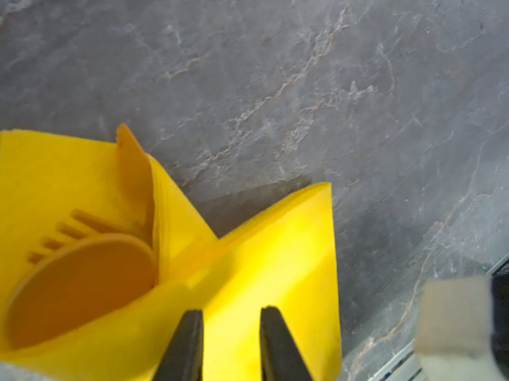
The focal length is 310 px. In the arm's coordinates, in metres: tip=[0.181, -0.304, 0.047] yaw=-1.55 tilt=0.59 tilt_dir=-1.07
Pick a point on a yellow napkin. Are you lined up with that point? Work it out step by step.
Yellow napkin: at (54, 175)
Spot straight below the gripper: (201, 302)
Error right in the image ≈ -0.040 m
Error up in the image ≈ 0.044 m
Image right, in the arm's axes = (cos(yaw), sin(yaw)) = (cos(-1.55), sin(-1.55)) = (0.021, -1.000)
Image up, in the arm's axes = (-sin(yaw), cos(yaw)) = (1.000, 0.021)
Move = error right × image right + error up × image up = -0.040 × (0.021, -1.000) + 0.044 × (1.000, 0.021) = (0.043, 0.041) m
New position = tip + move = (0.181, -0.304) + (0.043, 0.041) = (0.224, -0.263) m
Length of the move = √(0.043² + 0.041²) = 0.059 m
Lined up (within 0.02 m)? 0.059 ≥ 0.02, so no
